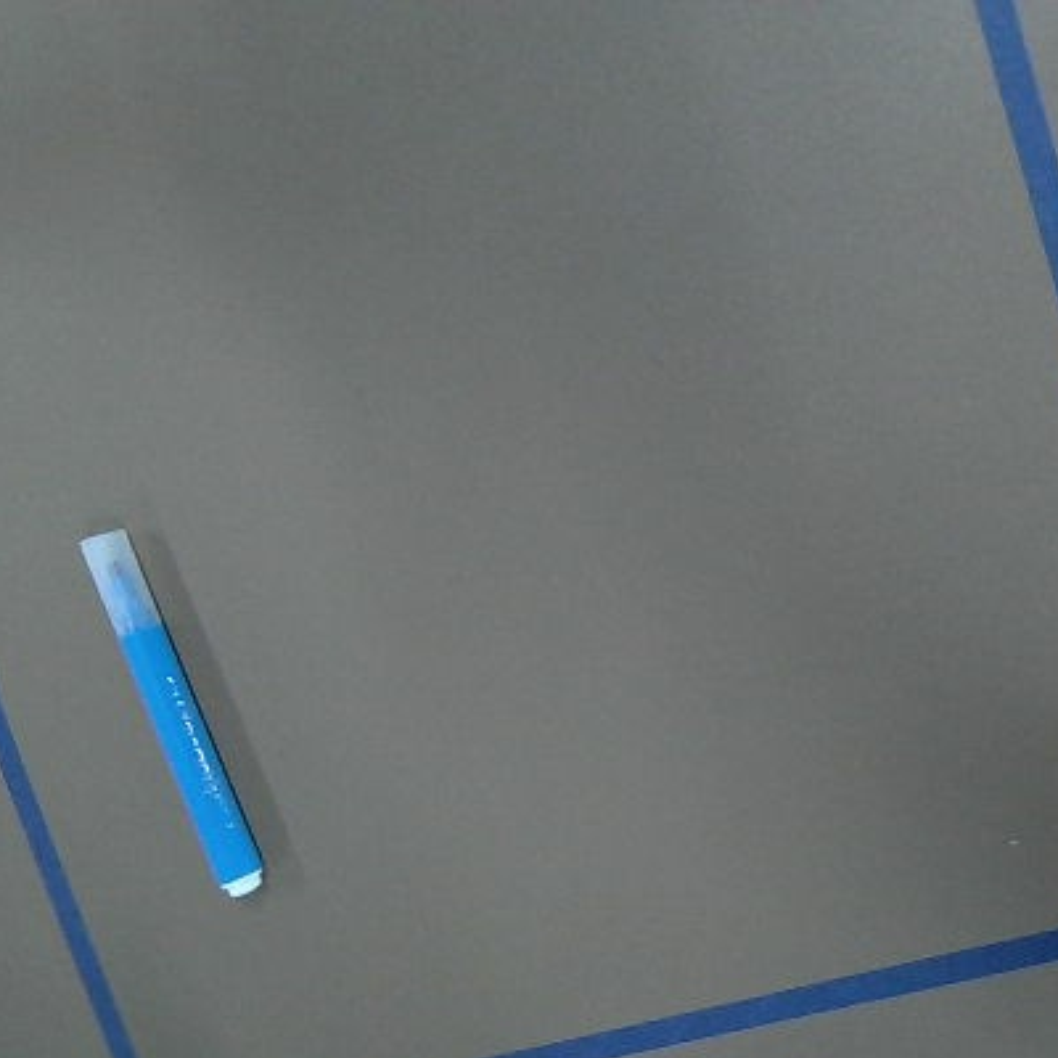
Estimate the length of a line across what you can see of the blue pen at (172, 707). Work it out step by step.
Physical size ≈ 13.3 cm
Edge pixels: (101, 535), (248, 893)
Apparent size = sqrt((248 - 101)^2 + (893 - 535)^2) = 387 px
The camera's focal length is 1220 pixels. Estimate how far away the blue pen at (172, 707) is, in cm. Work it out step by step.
Distance from the camera = focal length * physical size / apparent size = 1220 * 13.3 / 387 = 41.9 cm
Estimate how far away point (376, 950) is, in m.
0.427
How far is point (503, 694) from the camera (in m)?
0.405
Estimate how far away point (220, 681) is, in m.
0.427
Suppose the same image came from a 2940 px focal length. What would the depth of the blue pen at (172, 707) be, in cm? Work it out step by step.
Distance from the camera = focal length * physical size / apparent size = 2940 * 13.3 / 387 = 101.0 cm
